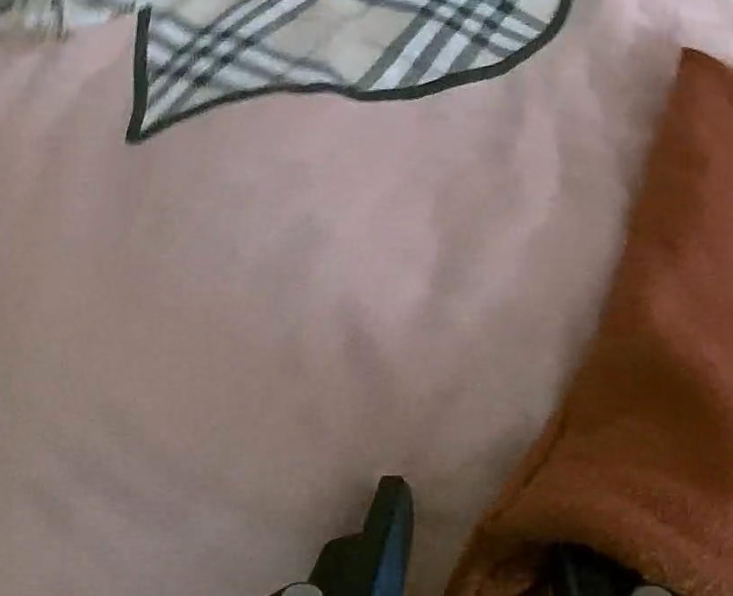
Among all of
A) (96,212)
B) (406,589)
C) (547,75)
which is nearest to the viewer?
(406,589)

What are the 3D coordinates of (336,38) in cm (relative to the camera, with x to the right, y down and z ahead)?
(-1.5, -9.8, 19.3)

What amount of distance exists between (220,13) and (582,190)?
0.523ft

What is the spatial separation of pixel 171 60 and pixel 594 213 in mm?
162

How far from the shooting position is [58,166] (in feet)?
0.52

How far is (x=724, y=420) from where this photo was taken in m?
0.11

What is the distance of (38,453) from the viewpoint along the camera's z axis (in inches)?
4.62

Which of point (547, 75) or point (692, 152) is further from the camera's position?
point (547, 75)

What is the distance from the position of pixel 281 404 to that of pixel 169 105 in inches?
4.44

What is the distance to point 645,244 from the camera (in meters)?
0.14

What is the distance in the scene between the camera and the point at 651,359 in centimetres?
12.2

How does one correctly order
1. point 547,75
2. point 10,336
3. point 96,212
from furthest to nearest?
point 547,75
point 96,212
point 10,336

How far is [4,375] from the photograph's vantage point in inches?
4.95

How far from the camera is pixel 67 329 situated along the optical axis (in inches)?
5.26

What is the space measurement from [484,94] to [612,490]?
0.14 metres

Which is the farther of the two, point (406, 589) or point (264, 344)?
point (264, 344)

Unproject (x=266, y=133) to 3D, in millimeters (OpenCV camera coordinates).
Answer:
(-33, -52, 168)

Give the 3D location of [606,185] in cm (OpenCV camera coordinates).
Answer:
(7.7, -3.8, 16.5)

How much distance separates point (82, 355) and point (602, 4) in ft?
0.74

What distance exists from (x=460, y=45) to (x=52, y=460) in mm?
189

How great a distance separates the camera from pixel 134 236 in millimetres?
148

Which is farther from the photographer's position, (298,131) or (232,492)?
(298,131)

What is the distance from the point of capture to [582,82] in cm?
18.4
